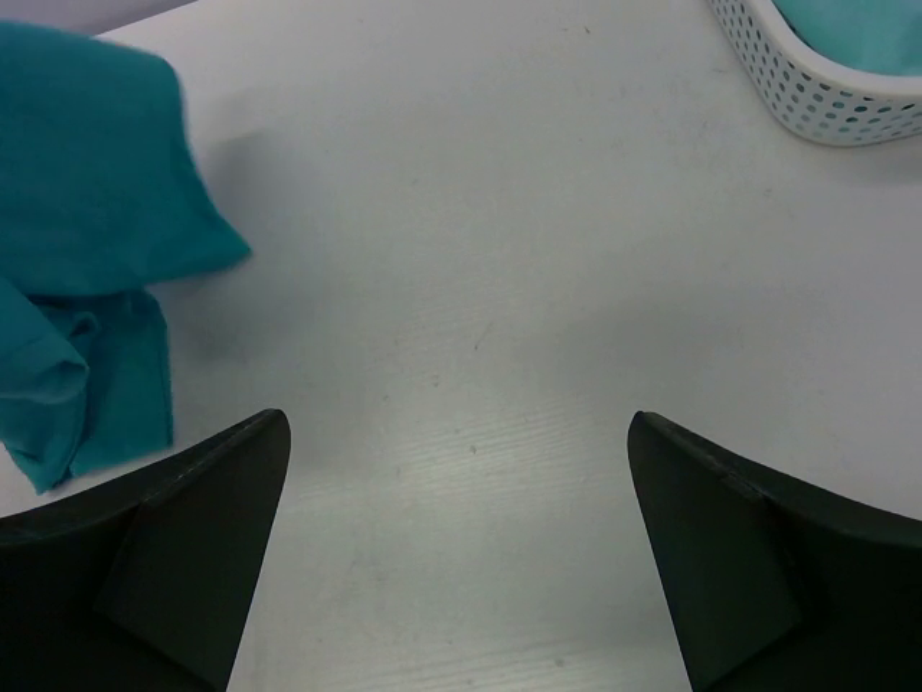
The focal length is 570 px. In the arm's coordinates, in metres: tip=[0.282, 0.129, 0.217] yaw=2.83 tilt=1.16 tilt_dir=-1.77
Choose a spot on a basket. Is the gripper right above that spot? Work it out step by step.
Basket: at (833, 104)
Where the gripper would land: (540, 468)
Error right in the picture ≈ 0.183 m
Error up in the picture ≈ 0.200 m
Picture right, in the arm's axes = (cos(yaw), sin(yaw)) = (cos(2.83), sin(2.83)) = (-0.952, 0.307)
Picture up, in the arm's axes = (-sin(yaw), cos(yaw)) = (-0.307, -0.952)
Move = error right × picture right + error up × picture up = 0.183 × (-0.952, 0.307) + 0.200 × (-0.307, -0.952) = (-0.236, -0.134) m
Goal = tip + move = (0.282, 0.129) + (-0.236, -0.134) = (0.046, -0.005) m
Distance to move = √((-0.236)² + (-0.134)²) = 0.271 m
Lined up (within 0.02 m)? 0.271 ≥ 0.02, so no
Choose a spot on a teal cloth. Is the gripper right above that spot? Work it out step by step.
Teal cloth: at (110, 215)
Where the gripper would land: (540, 468)
Error right in the picture ≈ -0.248 m
Error up in the picture ≈ 0.150 m
Picture right, in the arm's axes = (cos(yaw), sin(yaw)) = (cos(2.83), sin(2.83)) = (-0.952, 0.307)
Picture up, in the arm's axes = (-sin(yaw), cos(yaw)) = (-0.307, -0.952)
Move = error right × picture right + error up × picture up = -0.248 × (-0.952, 0.307) + 0.150 × (-0.307, -0.952) = (0.190, -0.219) m
Goal = tip + move = (0.282, 0.129) + (0.190, -0.219) = (0.472, -0.090) m
Distance to move = √(0.190² + (-0.219)²) = 0.290 m
Lined up (within 0.02 m)? 0.290 ≥ 0.02, so no
